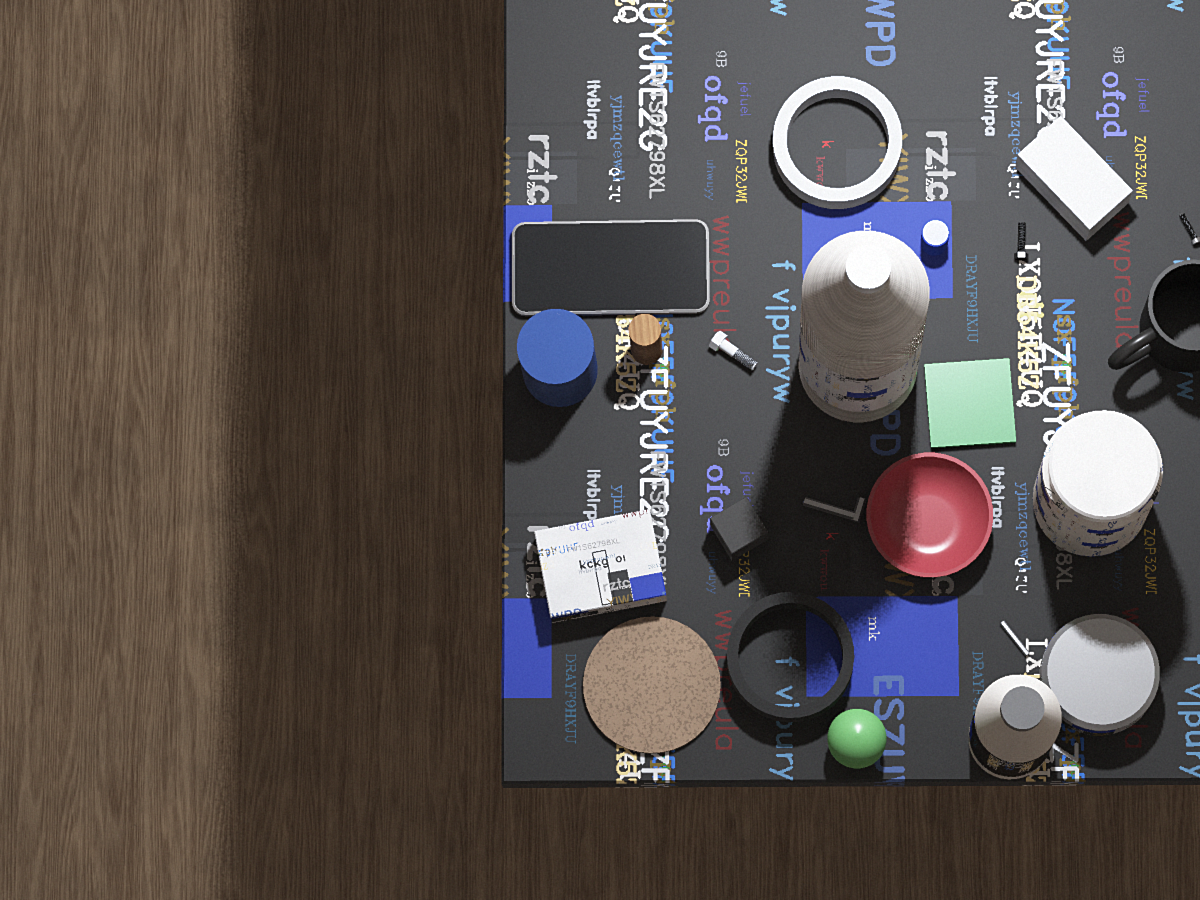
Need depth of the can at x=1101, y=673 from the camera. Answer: 324 centimeters.
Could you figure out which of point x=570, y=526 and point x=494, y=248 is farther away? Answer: Point x=494, y=248.
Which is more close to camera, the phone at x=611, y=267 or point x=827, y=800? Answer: The phone at x=611, y=267.
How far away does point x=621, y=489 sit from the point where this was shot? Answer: 331 centimeters.
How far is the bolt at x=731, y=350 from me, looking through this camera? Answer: 332 centimeters.
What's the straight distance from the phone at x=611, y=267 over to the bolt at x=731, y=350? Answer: 11 centimeters.
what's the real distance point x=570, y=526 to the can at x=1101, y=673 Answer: 40 centimeters.
